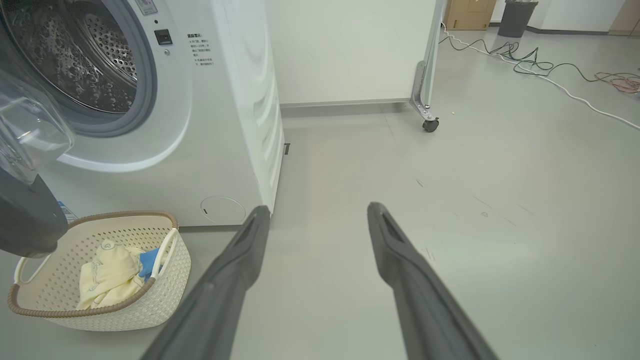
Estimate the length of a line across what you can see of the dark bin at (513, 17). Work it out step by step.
Real size ≈ 23.3 cm
Endpoints: (503, 14), (528, 21)
Size in the image = √((528 − 503)² + (21 − 14)²) = 26 px
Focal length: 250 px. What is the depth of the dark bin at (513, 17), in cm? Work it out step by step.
Distance = focal length × real size ÷ size in the image = 250 × 23.3 ÷ 26 = 224.0 cm
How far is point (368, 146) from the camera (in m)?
0.96
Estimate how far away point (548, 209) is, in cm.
68.2
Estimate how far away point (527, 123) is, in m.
1.04
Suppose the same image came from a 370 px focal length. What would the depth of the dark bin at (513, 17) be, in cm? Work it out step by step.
Distance = focal length × real size ÷ size in the image = 370 × 23.3 ÷ 26 = 331.6 cm
